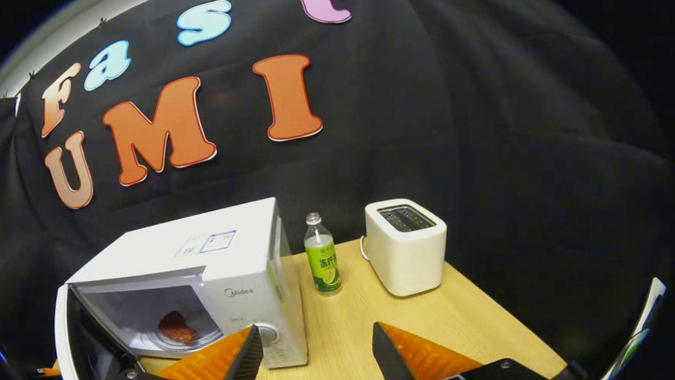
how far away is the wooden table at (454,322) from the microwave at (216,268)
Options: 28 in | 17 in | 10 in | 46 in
17 in
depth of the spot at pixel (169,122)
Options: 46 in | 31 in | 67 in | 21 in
21 in
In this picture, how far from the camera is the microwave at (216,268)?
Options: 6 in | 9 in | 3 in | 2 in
9 in
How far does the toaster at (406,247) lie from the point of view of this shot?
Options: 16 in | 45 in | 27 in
16 in
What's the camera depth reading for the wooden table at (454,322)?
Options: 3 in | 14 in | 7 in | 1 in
14 in
